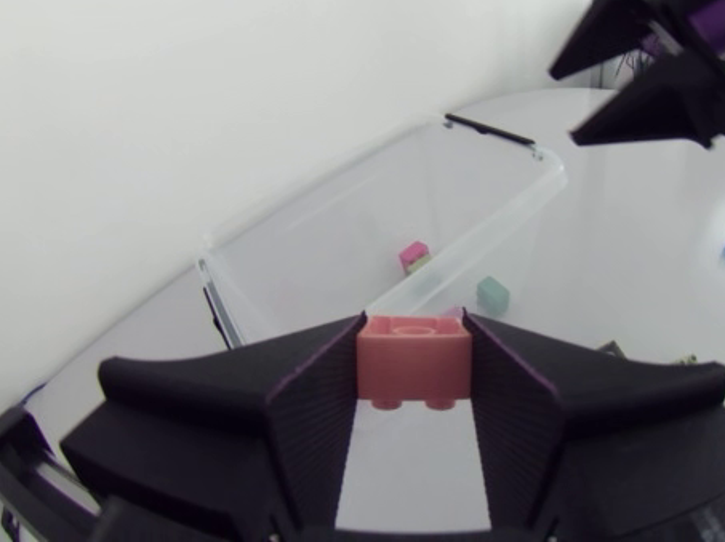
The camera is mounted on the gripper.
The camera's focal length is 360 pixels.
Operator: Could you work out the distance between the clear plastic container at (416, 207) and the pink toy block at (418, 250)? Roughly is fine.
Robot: About 52mm.
